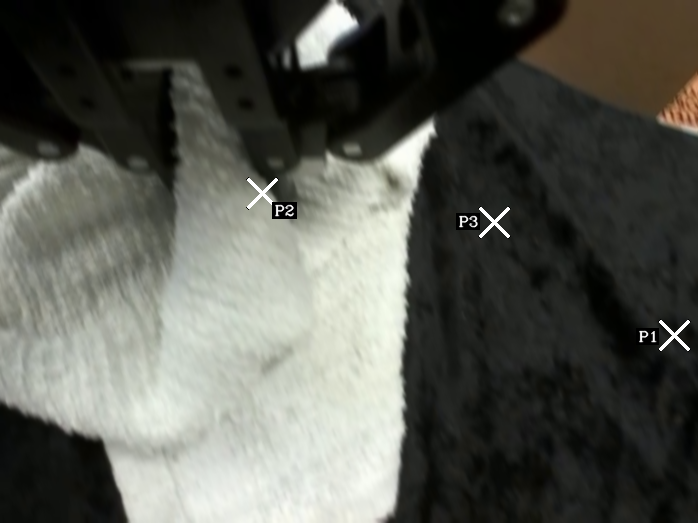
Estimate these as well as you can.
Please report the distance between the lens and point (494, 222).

8.0 in

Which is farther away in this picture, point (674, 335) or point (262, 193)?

point (674, 335)

